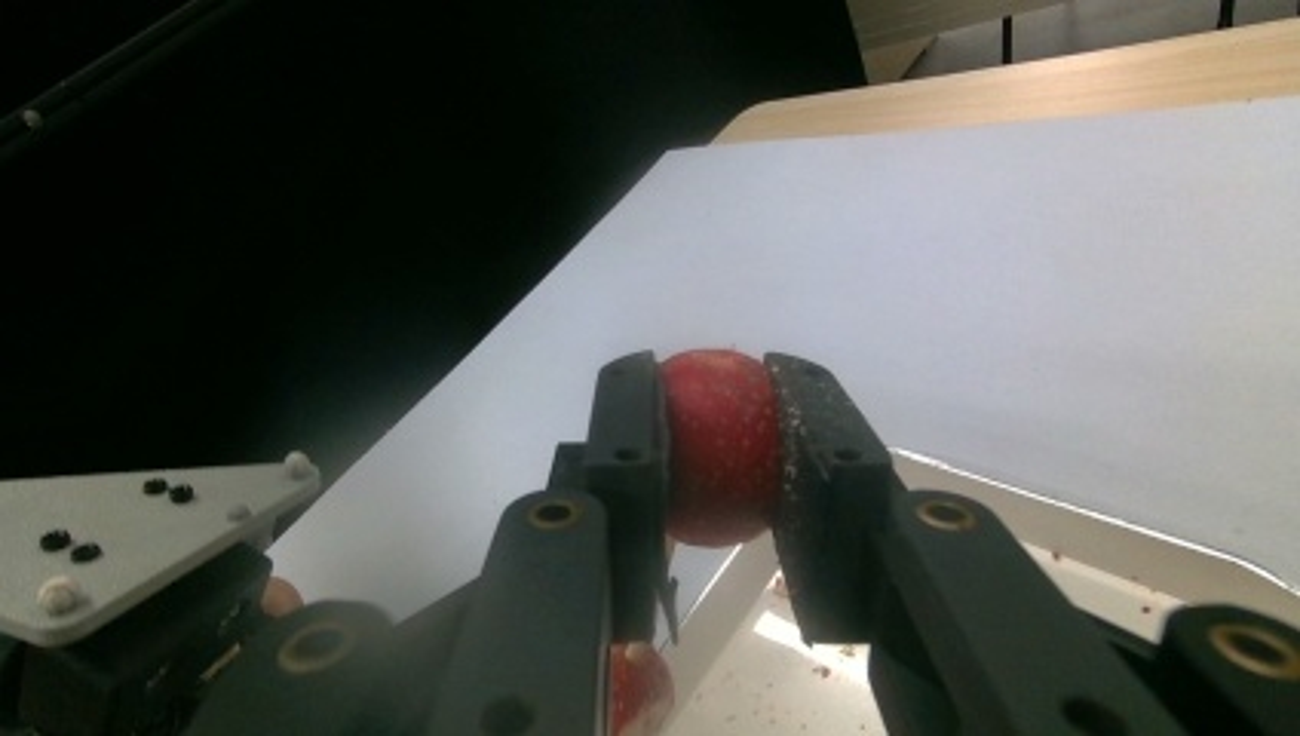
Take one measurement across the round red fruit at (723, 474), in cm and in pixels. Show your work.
Physical span ≈ 2.9 cm
Edges: (717, 352), (728, 545)
Apparent span = √((728 − 717)² + (545 − 352)²) = 193 px
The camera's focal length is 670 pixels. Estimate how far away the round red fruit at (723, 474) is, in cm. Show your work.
Depth = focal length × physical span ÷ apparent span = 670 × 2.9 ÷ 193 = 10.1 cm
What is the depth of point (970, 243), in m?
0.310
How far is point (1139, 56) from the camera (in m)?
0.384
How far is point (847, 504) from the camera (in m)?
0.075
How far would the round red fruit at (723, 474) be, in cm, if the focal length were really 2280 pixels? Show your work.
Depth = focal length × physical span ÷ apparent span = 2280 × 2.9 ÷ 193 = 34.3 cm
